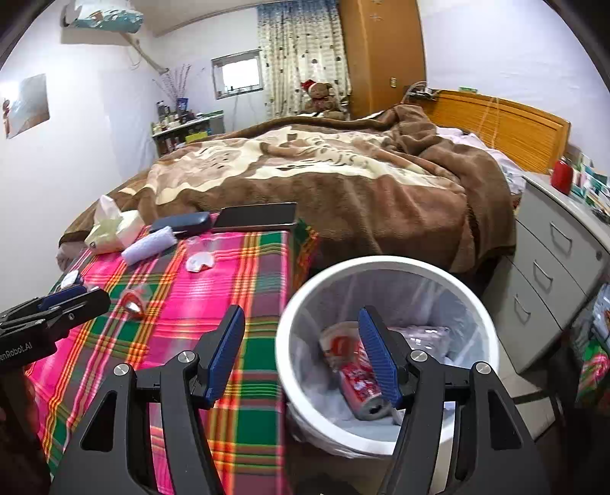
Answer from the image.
Input: Of the spot at pixel (311, 223) and the spot at pixel (109, 175), which one is farther from the camera?
A) the spot at pixel (311, 223) B) the spot at pixel (109, 175)
Output: B
Input: Along the viewing direction, how far away is the spot at pixel (440, 285)?
A) 26 cm B) 47 cm C) 150 cm D) 84 cm
Output: A
Input: For this image, determine the depth of the spot at pixel (163, 213).
A) 29 cm B) 128 cm C) 61 cm
Output: C
Input: From the spot at pixel (329, 122), how far is the spot at pixel (109, 175)?
A) 830 cm B) 175 cm C) 381 cm
Output: B
Input: In this picture, how far from the camera is the spot at pixel (403, 312)?
A) 45 cm B) 31 cm
Output: B
